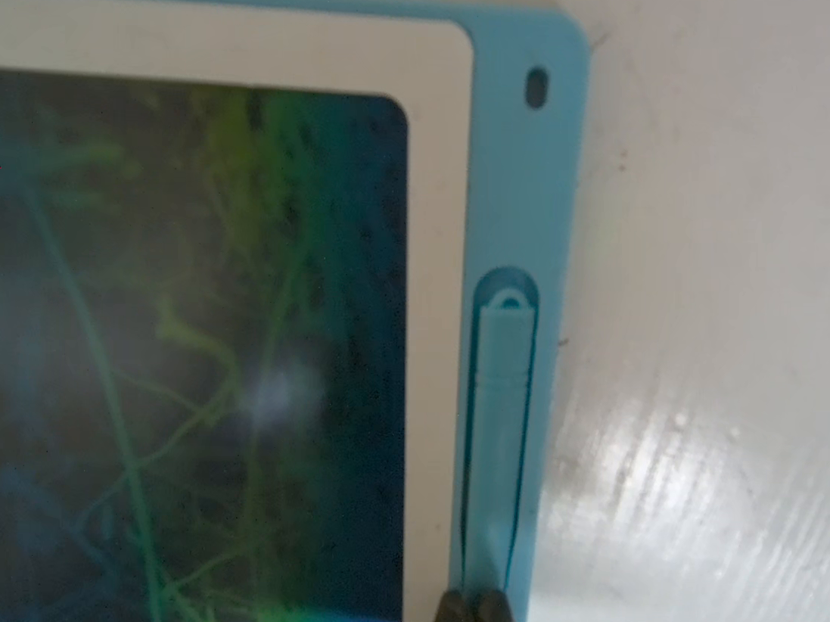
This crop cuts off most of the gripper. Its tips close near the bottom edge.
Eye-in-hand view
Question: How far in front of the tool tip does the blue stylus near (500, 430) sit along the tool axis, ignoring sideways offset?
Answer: 0.6cm

